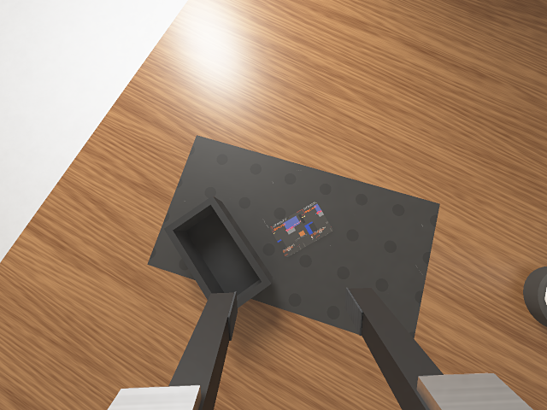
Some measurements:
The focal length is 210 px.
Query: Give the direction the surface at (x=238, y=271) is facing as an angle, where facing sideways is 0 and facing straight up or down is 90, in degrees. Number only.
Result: 90
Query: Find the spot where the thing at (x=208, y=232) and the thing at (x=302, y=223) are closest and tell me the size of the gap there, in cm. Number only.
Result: 3
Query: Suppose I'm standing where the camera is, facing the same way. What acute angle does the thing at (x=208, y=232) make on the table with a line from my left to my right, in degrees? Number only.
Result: 55
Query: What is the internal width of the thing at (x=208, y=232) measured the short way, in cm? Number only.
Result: 6
